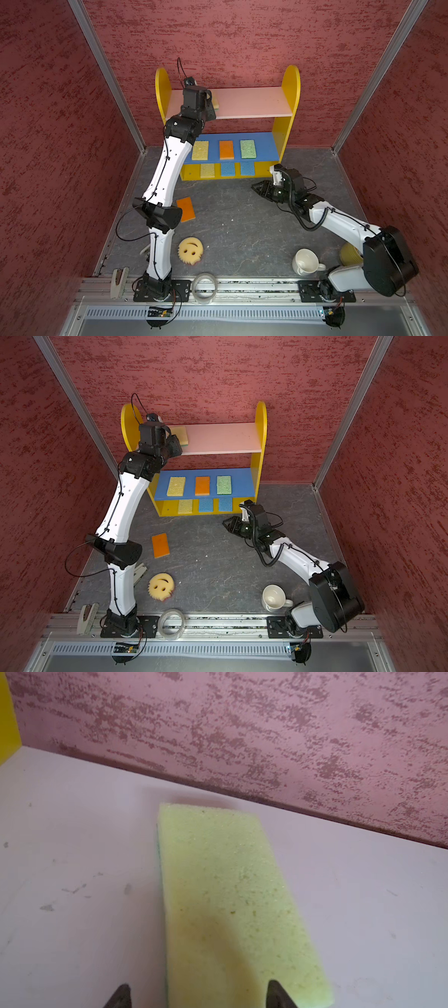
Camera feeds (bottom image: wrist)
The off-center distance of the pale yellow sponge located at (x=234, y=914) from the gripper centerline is 1.8 centimeters to the right.
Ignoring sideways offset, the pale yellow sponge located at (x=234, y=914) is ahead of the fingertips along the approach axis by 3.9 centimeters.
